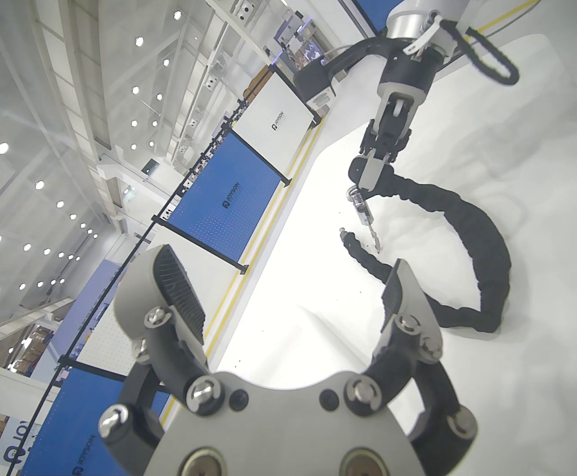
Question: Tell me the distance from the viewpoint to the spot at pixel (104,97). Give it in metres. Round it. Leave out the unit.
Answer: 4.1

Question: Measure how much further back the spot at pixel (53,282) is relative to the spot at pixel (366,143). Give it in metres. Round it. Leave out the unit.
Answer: 4.3

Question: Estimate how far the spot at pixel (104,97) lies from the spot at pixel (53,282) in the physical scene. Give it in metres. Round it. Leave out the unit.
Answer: 4.3

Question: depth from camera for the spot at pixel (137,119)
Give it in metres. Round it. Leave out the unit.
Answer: 5.1

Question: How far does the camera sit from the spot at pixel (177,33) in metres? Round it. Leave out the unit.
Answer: 4.3

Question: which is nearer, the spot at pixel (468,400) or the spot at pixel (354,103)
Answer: spot at pixel (468,400)

